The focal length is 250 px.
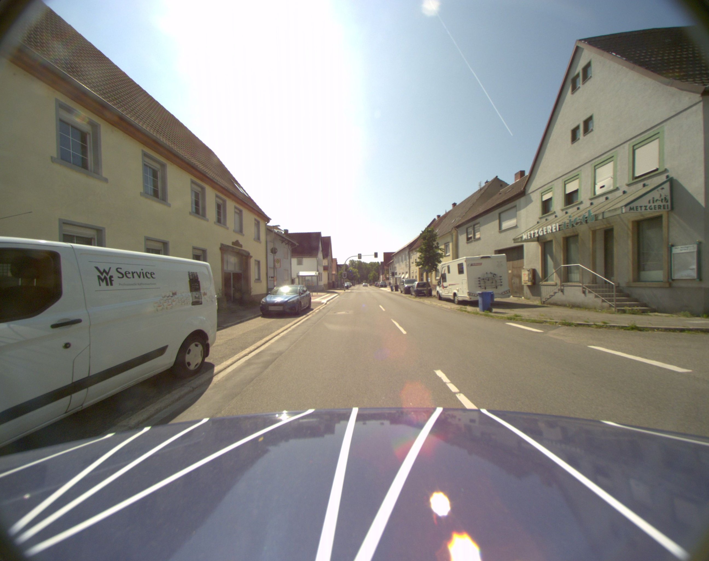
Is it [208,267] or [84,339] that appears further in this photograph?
[208,267]

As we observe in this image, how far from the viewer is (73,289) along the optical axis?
249 cm

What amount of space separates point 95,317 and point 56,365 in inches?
21.2

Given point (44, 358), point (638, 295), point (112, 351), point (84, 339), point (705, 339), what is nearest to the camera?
point (44, 358)

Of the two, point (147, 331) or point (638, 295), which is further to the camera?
point (638, 295)

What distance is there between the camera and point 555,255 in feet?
44.9

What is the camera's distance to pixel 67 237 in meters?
6.54

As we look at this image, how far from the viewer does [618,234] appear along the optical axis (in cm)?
1019

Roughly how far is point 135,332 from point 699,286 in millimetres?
14175

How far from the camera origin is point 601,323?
8.11 m

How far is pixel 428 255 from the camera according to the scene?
71.8 feet

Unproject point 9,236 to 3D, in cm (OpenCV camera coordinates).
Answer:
(-744, -101, 534)

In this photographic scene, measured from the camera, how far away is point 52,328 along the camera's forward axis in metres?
2.25

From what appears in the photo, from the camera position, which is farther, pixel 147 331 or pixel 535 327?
pixel 535 327

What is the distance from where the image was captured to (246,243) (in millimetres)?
16364

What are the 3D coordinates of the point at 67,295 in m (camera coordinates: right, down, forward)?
(-2.79, 0.11, 2.41)

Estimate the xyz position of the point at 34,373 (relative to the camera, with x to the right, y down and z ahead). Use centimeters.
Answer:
(-269, 75, 209)

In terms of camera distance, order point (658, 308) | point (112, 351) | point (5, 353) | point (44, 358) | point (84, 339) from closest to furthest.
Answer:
point (5, 353), point (44, 358), point (84, 339), point (112, 351), point (658, 308)

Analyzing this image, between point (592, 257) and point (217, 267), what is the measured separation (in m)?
18.2

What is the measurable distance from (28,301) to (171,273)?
1.46 meters

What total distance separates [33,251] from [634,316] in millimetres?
17485

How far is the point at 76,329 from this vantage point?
2.43 metres

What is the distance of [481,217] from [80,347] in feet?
79.4
